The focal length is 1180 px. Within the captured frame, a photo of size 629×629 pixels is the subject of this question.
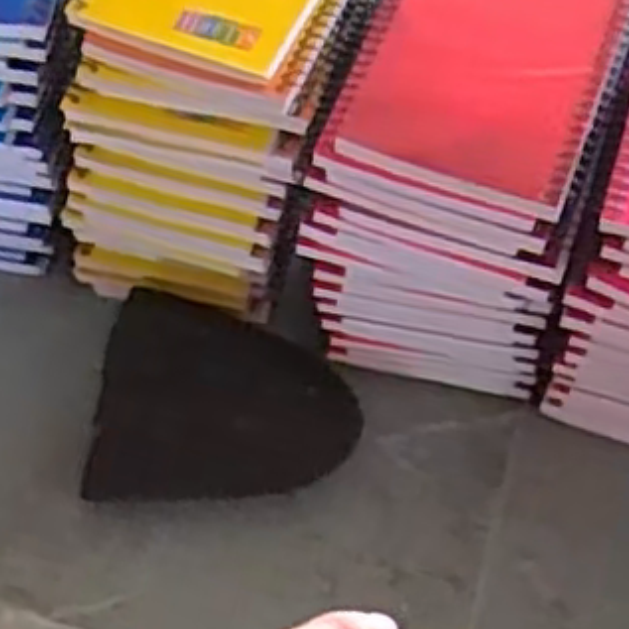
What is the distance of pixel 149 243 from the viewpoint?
507 mm

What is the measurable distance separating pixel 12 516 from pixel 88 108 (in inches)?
6.59

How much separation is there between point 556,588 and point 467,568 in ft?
0.117

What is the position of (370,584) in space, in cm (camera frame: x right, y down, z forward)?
(2.2, 10.6, 46.4)

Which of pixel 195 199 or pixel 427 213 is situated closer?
pixel 427 213

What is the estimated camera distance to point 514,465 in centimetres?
50.2

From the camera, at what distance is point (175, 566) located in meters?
0.471

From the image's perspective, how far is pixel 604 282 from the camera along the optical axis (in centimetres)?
43.3

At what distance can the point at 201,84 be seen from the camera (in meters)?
0.436

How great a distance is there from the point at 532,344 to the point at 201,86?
0.546 feet

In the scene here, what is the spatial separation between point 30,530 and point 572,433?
0.758ft

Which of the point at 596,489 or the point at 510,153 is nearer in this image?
the point at 510,153

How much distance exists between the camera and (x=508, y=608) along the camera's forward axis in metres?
0.467

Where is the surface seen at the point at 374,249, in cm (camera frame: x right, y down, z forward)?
(2.2, -2.5, 45.5)

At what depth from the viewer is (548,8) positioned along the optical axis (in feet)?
1.541

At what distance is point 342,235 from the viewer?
450 mm

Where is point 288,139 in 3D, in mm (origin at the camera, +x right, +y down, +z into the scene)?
(-10, -65, 447)

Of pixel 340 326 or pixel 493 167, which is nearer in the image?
pixel 493 167

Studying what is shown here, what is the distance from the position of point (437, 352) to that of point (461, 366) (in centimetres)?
1.3

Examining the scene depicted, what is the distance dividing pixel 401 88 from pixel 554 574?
20.0cm

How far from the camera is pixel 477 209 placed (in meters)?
0.426
